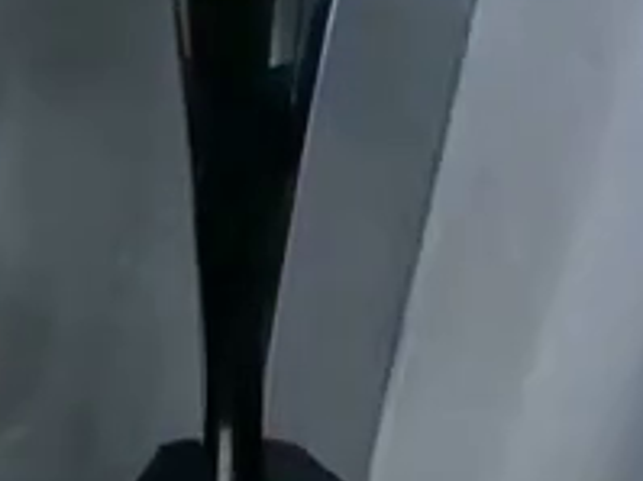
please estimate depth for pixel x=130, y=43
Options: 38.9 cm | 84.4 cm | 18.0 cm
18.0 cm
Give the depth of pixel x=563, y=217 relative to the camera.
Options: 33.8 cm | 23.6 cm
23.6 cm
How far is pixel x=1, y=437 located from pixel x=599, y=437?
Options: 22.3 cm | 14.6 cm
14.6 cm
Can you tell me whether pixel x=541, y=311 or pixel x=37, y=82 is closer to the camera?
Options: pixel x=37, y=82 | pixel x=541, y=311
pixel x=37, y=82
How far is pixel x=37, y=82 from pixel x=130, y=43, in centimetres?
1.7 cm
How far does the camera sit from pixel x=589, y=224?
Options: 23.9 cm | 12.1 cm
23.9 cm
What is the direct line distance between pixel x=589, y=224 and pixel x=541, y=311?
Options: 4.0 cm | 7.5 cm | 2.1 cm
2.1 cm
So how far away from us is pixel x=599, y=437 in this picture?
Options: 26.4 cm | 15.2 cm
26.4 cm
